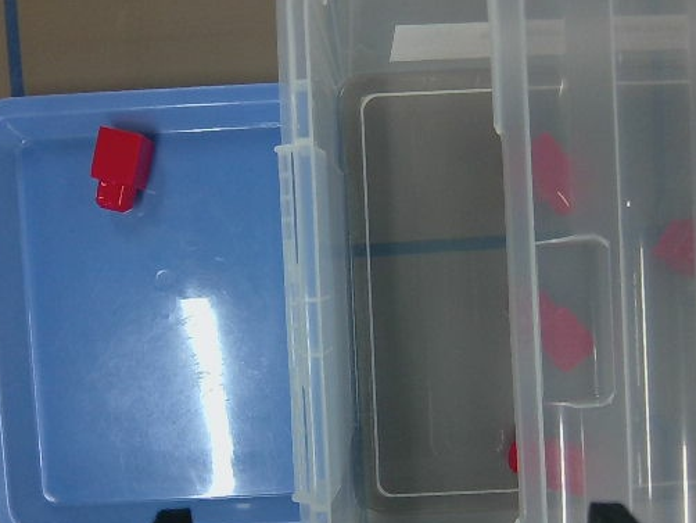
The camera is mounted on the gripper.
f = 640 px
So how far away from us is the surface at (x=384, y=512) in this picture (m)?
Answer: around 0.493 metres
does the surface at (x=474, y=246) exceed 0.9 metres in distance from the camera
Write 1 for yes and 0 for no.
Answer: 0
How much depth separates the surface at (x=302, y=446) from the surface at (x=43, y=52) (m)?
Answer: around 0.162 metres
Where along the depth axis is the surface at (x=25, y=239), counting from the camera (m)?
Answer: around 0.489 metres
distance from camera to the surface at (x=401, y=78) (m)?
Answer: around 0.486 metres
